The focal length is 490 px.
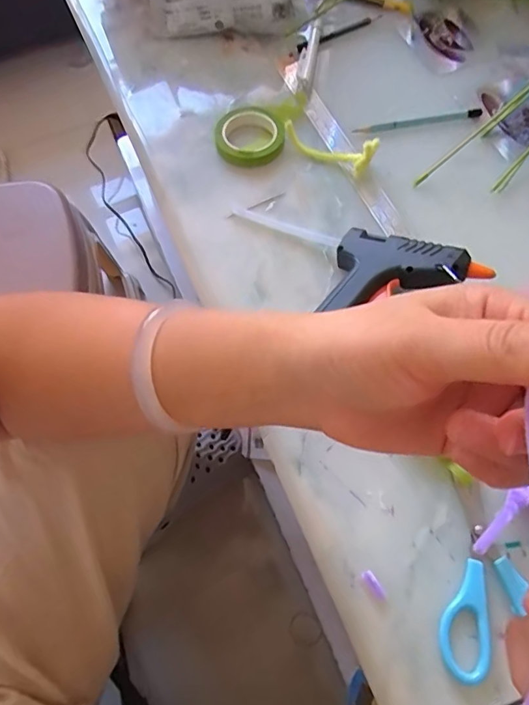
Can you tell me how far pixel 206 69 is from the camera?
502mm

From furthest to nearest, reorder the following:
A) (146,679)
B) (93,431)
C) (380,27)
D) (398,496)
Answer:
1. (146,679)
2. (380,27)
3. (398,496)
4. (93,431)

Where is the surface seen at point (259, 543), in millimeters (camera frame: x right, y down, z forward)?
(-11, 439, 1116)

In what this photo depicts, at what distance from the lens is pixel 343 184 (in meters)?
0.43

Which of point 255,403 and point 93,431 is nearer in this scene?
point 255,403

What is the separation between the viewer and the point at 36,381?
253 mm

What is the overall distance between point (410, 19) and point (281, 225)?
0.31 m

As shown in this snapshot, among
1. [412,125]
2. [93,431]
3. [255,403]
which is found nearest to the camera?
[255,403]

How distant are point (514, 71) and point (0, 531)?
0.62m

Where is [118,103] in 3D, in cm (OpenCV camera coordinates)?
(-14.7, -24.9, 48.6)

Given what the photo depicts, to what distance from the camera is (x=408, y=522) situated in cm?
31.6

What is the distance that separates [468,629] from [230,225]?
33.6 centimetres

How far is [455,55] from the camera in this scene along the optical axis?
0.50 m

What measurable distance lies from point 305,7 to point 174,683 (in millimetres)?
884

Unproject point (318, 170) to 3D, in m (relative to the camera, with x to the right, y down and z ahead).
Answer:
(0.049, -0.165, 0.437)

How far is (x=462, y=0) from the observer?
52.9 cm

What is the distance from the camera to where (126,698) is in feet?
1.77

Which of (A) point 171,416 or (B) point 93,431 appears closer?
(A) point 171,416

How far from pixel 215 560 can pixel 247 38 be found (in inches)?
38.79

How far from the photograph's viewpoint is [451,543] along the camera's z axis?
31.2cm

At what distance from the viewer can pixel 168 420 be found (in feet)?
0.81

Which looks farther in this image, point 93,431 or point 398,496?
point 398,496

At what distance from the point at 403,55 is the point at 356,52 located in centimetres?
4.9
